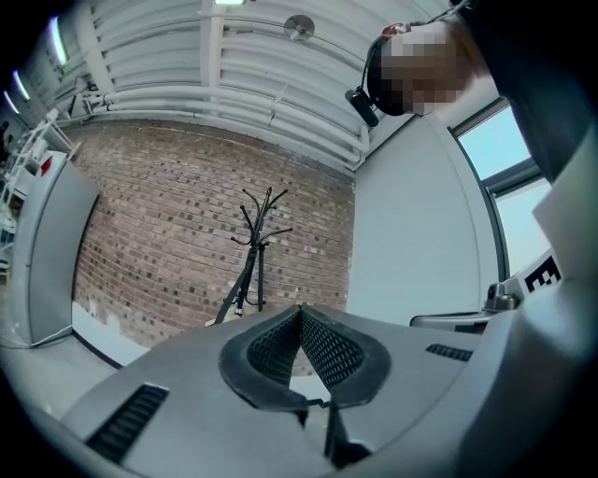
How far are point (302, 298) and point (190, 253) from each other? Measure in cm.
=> about 94.8cm
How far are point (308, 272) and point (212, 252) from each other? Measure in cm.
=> about 79.0cm
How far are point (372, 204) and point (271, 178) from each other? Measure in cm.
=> about 103.9cm
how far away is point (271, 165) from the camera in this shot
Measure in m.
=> about 1.289m
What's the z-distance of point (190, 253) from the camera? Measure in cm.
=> about 89.2cm
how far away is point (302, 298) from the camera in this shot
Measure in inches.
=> about 44.1in
